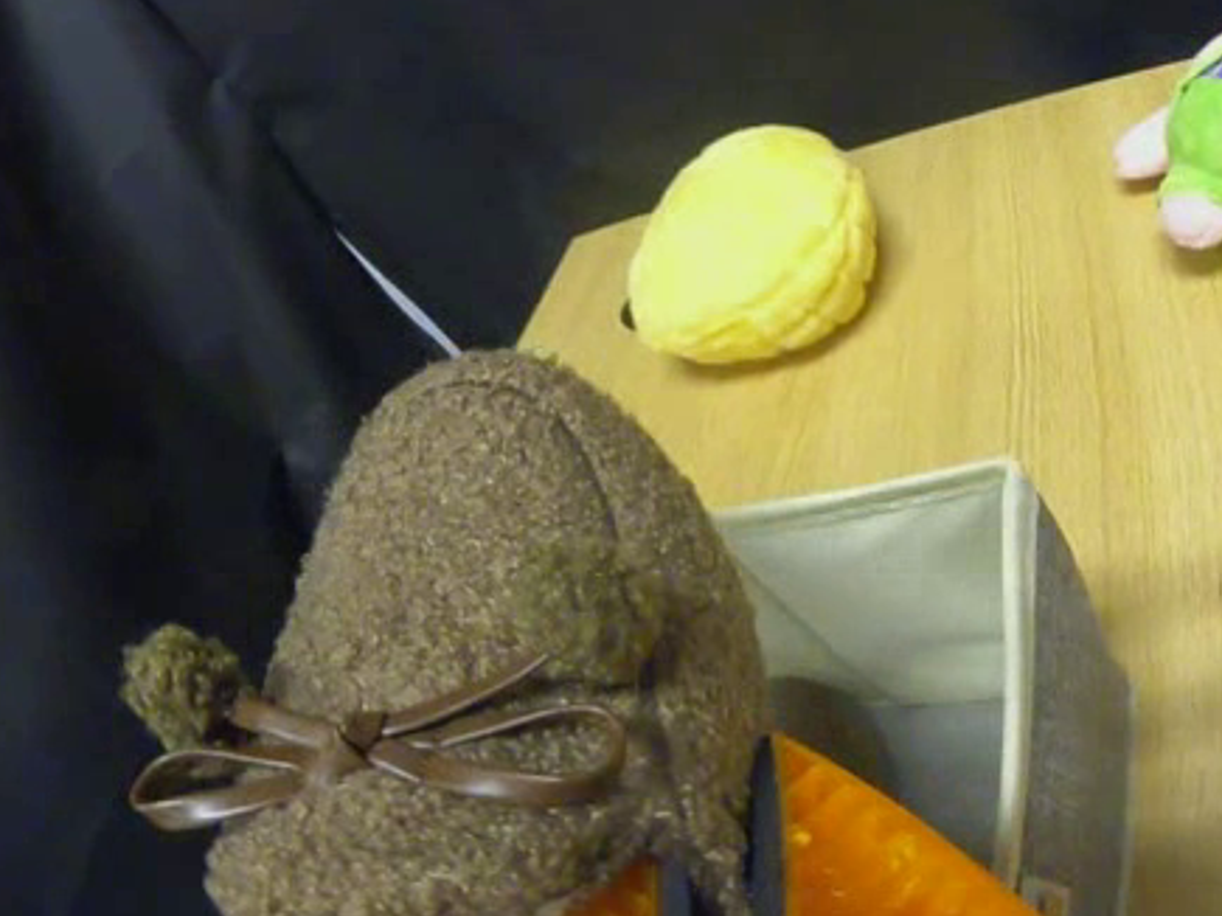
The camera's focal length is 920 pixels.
Sweeping your eyes across this photo in one direction, from which side, left or right, should you start so that the thin brown leather bow is seen before the yellow plush toy? -> left
Suppose a sheet of paper hides the photo's left half. Would most of the thin brown leather bow be hidden? -> yes
If detections are sorted by top-left-origin y in ascending order, which comes first, the yellow plush toy or the thin brown leather bow? -> the yellow plush toy
Is the storage box at (914, 583) closer to the left or right edge of the photo? -> right
A time-of-flight sensor at the camera times light round trips. Which gives the longer round trip: the yellow plush toy or the thin brown leather bow? -> the yellow plush toy
